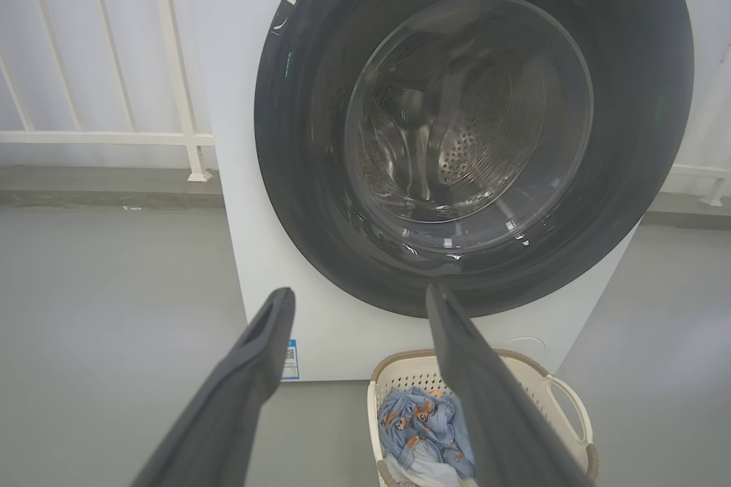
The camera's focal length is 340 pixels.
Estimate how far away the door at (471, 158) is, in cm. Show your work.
True size ~ 45.8 cm
Edges: (258, 158), (673, 158)
Size in pixels = 673 - 258 = 415 px
Distance from the camera = focal length * true size / size in pixels = 340 * 45.8 / 415 = 37.5 cm
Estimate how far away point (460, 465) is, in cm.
47.5
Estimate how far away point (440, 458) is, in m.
0.469
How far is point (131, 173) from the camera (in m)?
1.154
